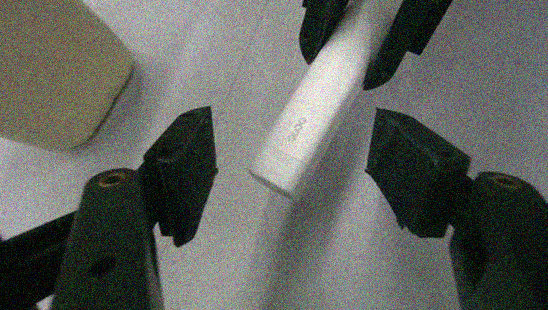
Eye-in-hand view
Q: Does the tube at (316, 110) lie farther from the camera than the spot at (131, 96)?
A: nope
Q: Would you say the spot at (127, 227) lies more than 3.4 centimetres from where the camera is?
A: yep
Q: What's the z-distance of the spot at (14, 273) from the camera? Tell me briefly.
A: Looks like 6.2 centimetres.
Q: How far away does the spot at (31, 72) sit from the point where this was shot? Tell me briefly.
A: 12.8 centimetres.
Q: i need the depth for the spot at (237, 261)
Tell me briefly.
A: About 14.2 centimetres.
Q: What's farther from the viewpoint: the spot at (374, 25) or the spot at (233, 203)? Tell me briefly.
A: That's the spot at (233, 203).
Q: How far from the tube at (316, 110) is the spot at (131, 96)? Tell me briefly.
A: Just about 13.7 centimetres.
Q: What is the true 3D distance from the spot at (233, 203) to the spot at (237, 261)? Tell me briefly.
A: About 3.0 centimetres.
